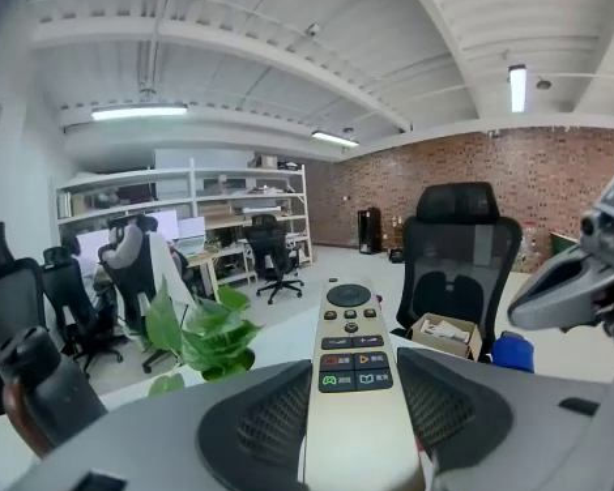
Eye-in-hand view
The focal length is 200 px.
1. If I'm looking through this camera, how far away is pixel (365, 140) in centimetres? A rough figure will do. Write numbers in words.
Four hundred forty-six centimetres
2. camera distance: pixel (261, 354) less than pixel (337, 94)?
Yes
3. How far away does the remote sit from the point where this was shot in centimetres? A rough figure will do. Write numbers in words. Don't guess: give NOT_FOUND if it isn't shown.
Nine centimetres
